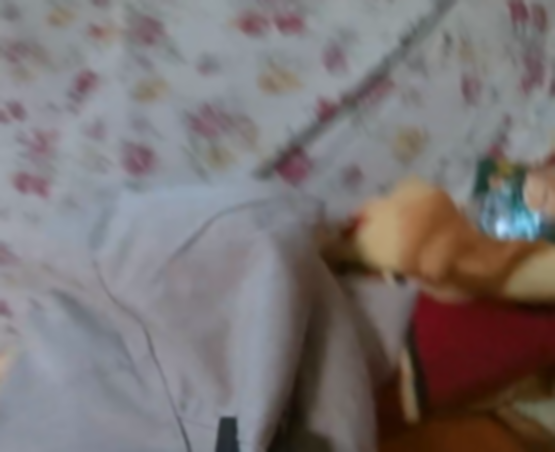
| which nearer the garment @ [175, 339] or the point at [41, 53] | The garment @ [175, 339] |
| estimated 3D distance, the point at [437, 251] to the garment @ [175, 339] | 13.6 centimetres |
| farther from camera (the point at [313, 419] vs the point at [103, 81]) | The point at [103, 81] |
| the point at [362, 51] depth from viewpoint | 24.6 centimetres |
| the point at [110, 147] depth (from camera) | 29.6 centimetres |
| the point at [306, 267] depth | 13.7 centimetres |
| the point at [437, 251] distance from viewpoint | 18.8 centimetres |
